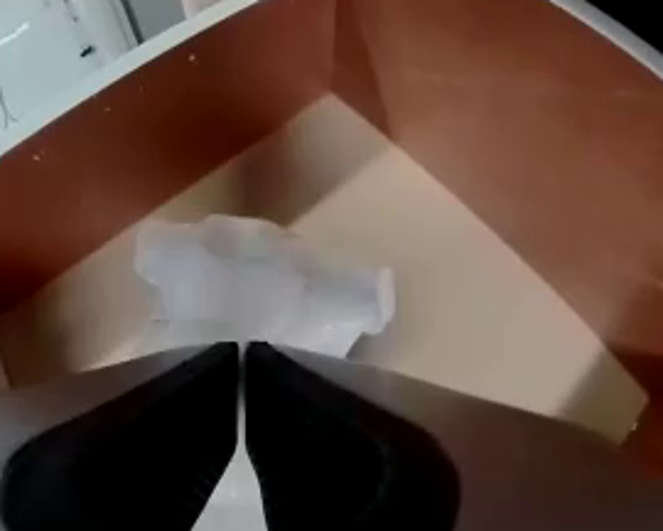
- The point at column 239, row 99 from the point at column 578, row 111, distance?
[A] 5.5 centimeters
[B] 3.3 centimeters
[C] 15.5 centimeters
[D] 9.2 centimeters
- [C]
- At what distance from the camera does the point at column 347, row 104 appear?
[A] 23.0 centimeters
[B] 12.5 centimeters
- [A]
- Would the point at column 509, row 99 be more than 5.8 centimeters from the camera in this shot?
[A] Yes
[B] No
- [A]
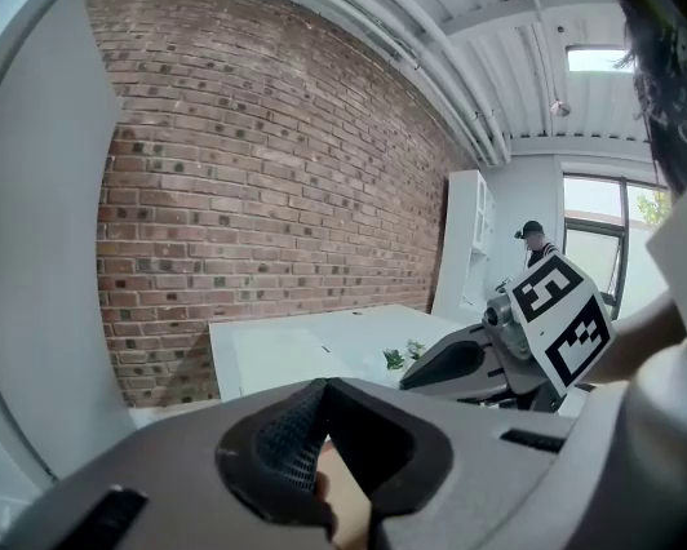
- The point at column 256, row 390 from the point at column 351, row 375, distance?
[A] 190.7 centimeters
[B] 92.0 centimeters
[C] 21.4 centimeters
[D] 44.4 centimeters
- [C]
- At what distance from the camera does the point at column 305, row 427 appear?
[A] 7.8 centimeters
[B] 12.6 centimeters
[C] 4.8 centimeters
- [A]
- Would the point at column 351, row 375 be more than 70 centimeters from the camera in this shot?
[A] No
[B] Yes
- [A]
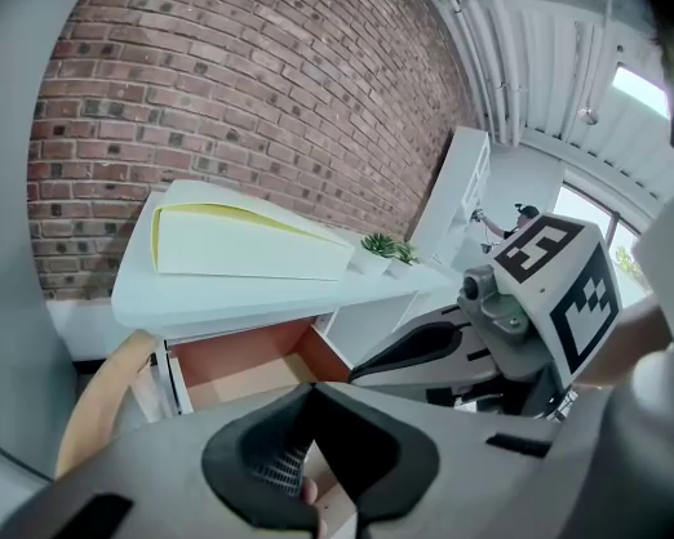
- The point at column 280, row 304 from the point at column 310, row 259, distance?
[A] 8.1 centimeters
[B] 2.3 centimeters
[C] 4.3 centimeters
[D] 1.2 centimeters
- [A]
- At what distance from the camera does the point at column 466, row 277 appear?
[A] 6.7 centimeters
[B] 3.2 centimeters
[C] 14.0 centimeters
[D] 29.0 centimeters
- [C]
- Would the point at column 155, row 136 be more than 20 centimeters from the camera in this shot?
[A] No
[B] Yes
- [B]
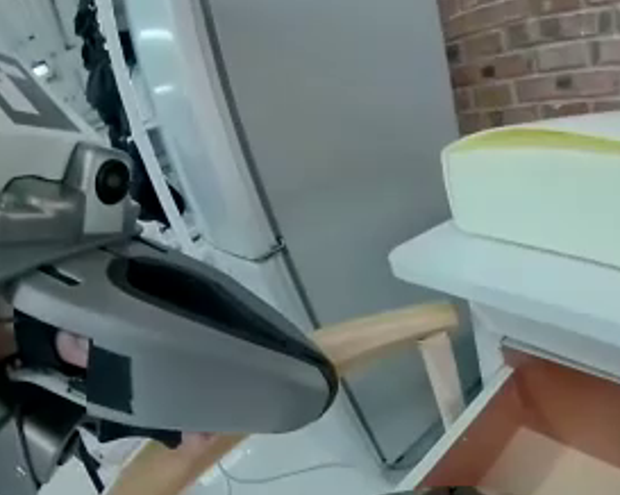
- The point at column 530, row 185 from the point at column 525, row 23, distance?
[A] 68.8 centimeters
[B] 100.5 centimeters
[C] 47.1 centimeters
[D] 32.2 centimeters
- [A]
- At what distance from the camera does the point at column 530, row 185 appear?
[A] 8.0 centimeters
[B] 3.8 centimeters
[C] 16.9 centimeters
- [C]
- Would the point at column 262, row 412 be more than 4.8 centimeters from the camera in this shot?
[A] Yes
[B] No
- [A]
